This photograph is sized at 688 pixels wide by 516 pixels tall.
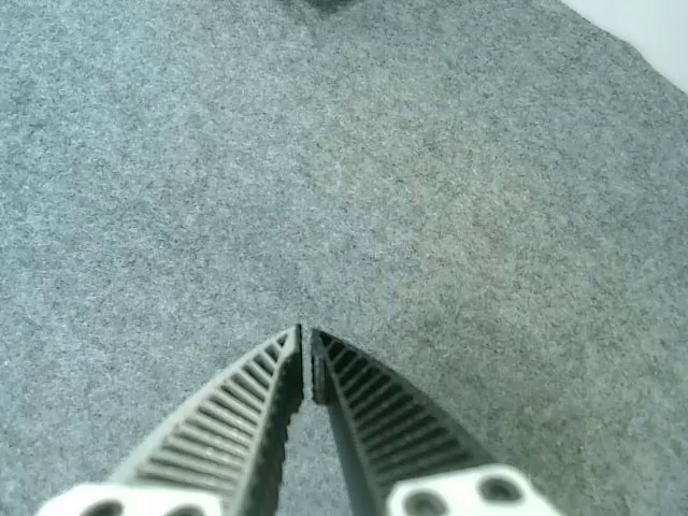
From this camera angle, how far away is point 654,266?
0.336m

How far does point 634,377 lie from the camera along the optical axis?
0.309 meters

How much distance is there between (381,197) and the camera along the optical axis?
12.82 inches

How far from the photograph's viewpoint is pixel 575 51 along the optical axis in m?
0.389

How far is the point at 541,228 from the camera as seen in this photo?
0.333 meters

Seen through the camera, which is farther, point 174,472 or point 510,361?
point 510,361

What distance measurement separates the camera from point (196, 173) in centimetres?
31.5

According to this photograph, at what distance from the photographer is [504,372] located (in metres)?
0.299

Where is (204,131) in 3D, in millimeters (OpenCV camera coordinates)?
(-92, -85, 325)

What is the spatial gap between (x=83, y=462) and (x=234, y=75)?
259 millimetres

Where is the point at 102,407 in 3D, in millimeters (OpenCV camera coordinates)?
(-131, 81, 265)

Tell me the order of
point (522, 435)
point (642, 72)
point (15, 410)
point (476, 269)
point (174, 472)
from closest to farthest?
point (174, 472)
point (15, 410)
point (522, 435)
point (476, 269)
point (642, 72)

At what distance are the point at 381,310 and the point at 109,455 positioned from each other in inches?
6.70

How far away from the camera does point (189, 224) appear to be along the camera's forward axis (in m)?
0.304

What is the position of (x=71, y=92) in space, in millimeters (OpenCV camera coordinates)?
(-180, -110, 323)

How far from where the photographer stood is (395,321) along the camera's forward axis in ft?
0.984

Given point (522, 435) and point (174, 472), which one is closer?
point (174, 472)

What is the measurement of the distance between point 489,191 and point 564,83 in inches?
4.70

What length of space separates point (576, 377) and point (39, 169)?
0.359 meters

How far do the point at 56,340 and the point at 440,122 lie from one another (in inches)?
11.15

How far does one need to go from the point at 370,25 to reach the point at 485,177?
148mm

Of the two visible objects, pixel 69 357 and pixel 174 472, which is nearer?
pixel 174 472

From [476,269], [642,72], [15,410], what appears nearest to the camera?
[15,410]
